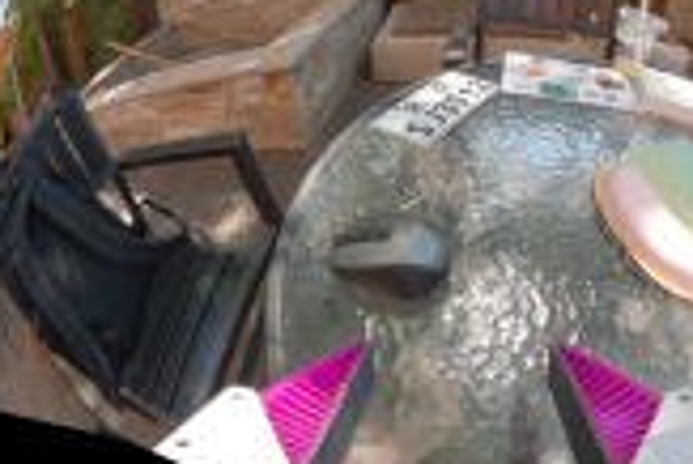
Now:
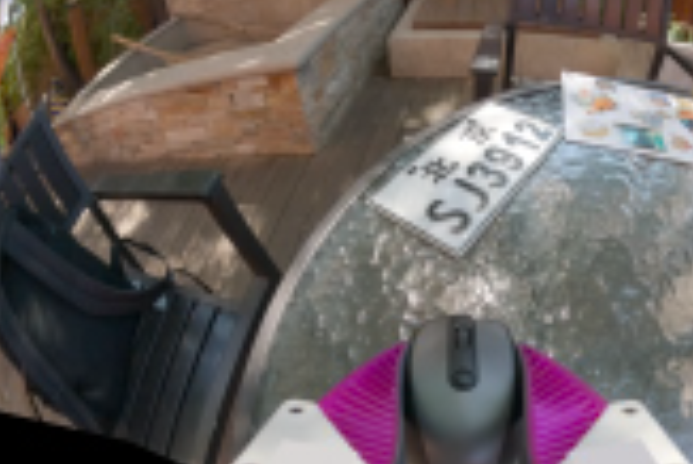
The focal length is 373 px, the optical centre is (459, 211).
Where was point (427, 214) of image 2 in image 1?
[406, 128]
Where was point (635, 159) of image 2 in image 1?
[553, 104]
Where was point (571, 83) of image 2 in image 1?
[512, 59]
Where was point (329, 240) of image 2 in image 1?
[343, 145]
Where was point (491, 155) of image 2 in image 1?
[449, 99]
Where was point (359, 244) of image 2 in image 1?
[363, 146]
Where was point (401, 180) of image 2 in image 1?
[388, 114]
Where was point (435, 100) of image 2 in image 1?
hidden
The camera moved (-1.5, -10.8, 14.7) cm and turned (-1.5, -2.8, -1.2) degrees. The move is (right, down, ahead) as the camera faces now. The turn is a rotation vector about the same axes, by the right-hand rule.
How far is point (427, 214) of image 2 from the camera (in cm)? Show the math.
Match in image 1: (406, 128)
Lens distortion: small
Without the rotation = (406, 128) rotated by (1.5, 2.8, 1.2) degrees = (426, 117)
Disparity in y = 117 - 214 = -97 px
Pixels from centre = 117 - 211 = -94 px
Depth = (focal length × move down - pixels from centre × move ahead) / disparity = (373 × (-10.8) - (-94) × 14.7) / (-97) = (-4028.4 - (-1381.8)) / (-97) = -2646.6 / (-97) = 27.3 cm
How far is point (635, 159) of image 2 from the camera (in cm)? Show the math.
Match in image 1: (553, 104)
Lens distortion: too large to triangulate
Estimated depth ≈ 32.2 cm
